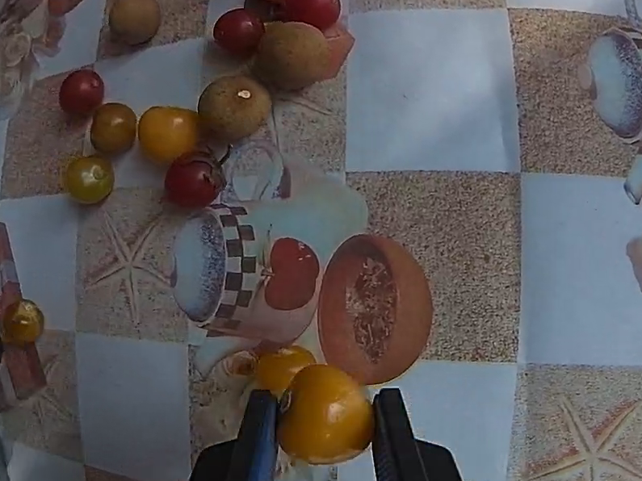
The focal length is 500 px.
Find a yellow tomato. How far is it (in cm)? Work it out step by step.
Position in the image: (327, 420)
Opposite edges: (323, 464), (331, 366)
Size in pixels = √((331 − 323)² + (464 − 366)²) = 98 px
True size ≈ 2.3 cm
Depth = focal length × true size / size in pixels = 500 × 2.3 / 98 = 11.7 cm
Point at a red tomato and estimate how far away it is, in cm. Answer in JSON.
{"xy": [314, 2], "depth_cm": 16.4}
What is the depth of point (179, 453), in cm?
19.8
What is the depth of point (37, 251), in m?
0.22
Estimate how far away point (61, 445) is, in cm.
21.7
